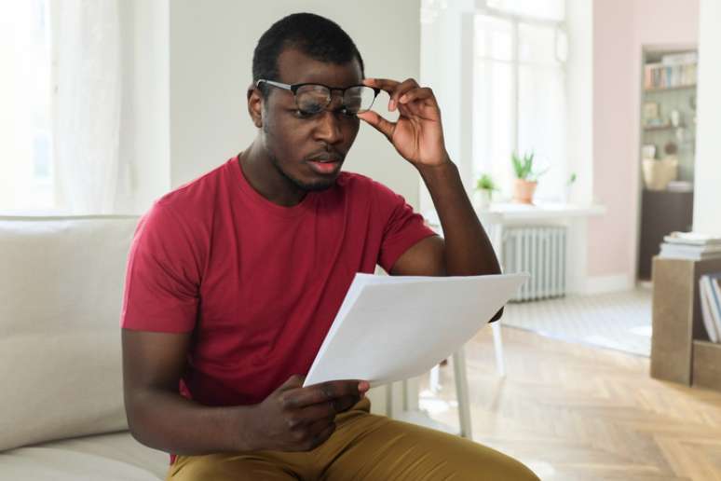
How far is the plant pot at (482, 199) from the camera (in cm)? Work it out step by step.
Endpoints: (482, 189), (482, 210)
Real size ~ 14.4 cm
Apparent size = 210 - 189 = 21 px
Focal length ~ 750 px
Depth = focal length * real size / apparent size = 750 * 14.4 / 21 = 514.3 cm
